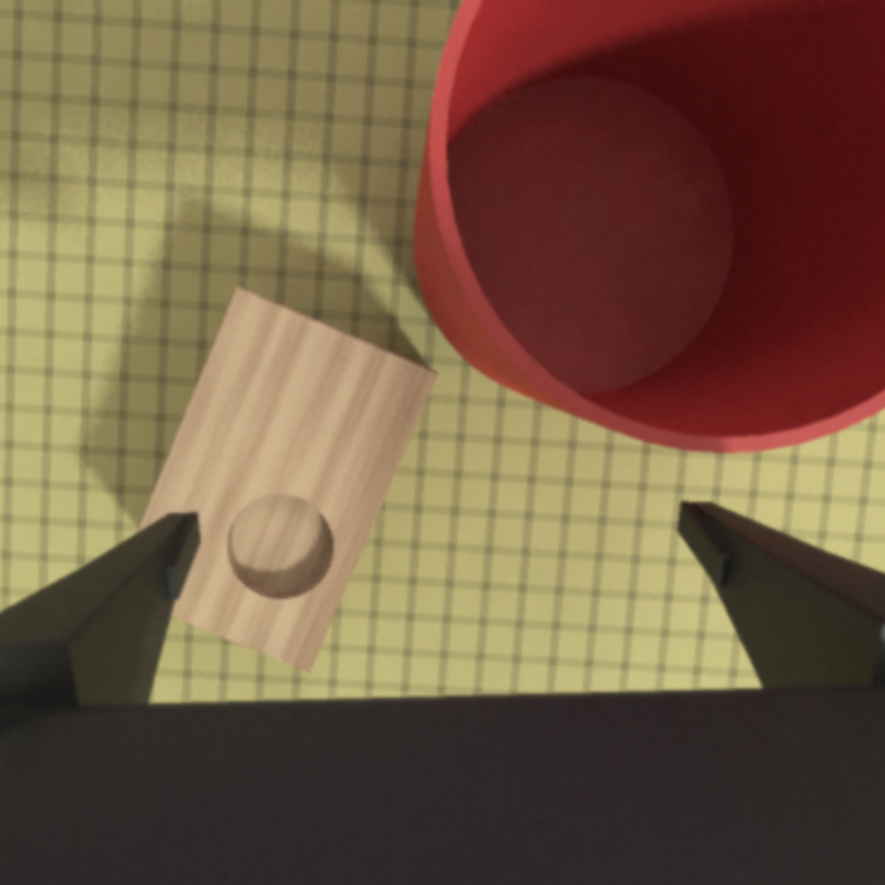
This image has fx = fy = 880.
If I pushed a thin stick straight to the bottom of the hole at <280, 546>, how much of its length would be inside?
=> ~8 mm
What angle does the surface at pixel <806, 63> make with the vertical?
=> ~0 deg
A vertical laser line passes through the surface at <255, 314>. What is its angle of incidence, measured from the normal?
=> ~0 deg
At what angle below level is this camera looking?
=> ~83 deg
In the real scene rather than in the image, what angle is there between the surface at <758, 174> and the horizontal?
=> ~89 deg
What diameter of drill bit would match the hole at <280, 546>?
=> ~26 mm
